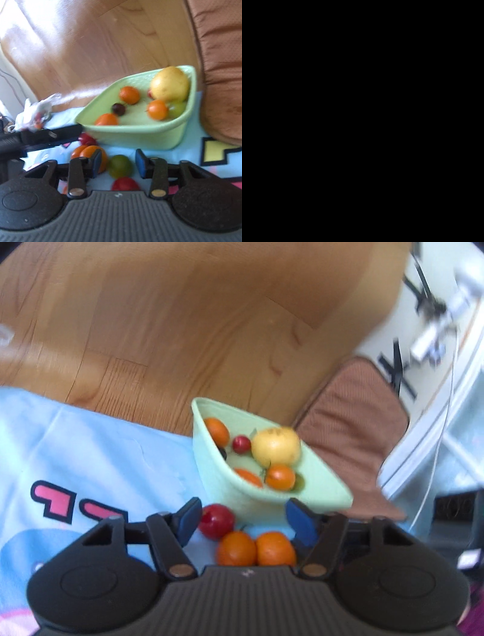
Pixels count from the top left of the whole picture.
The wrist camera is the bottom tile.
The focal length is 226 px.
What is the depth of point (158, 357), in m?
0.242
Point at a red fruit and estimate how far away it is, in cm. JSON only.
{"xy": [216, 521], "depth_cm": 15.7}
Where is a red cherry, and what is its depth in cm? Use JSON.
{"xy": [241, 443], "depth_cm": 28.4}
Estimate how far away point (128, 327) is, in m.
0.202
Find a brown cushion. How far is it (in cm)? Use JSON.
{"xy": [354, 424], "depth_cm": 40.1}
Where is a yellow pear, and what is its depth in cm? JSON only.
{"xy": [276, 446], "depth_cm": 27.3}
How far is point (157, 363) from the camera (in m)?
0.247
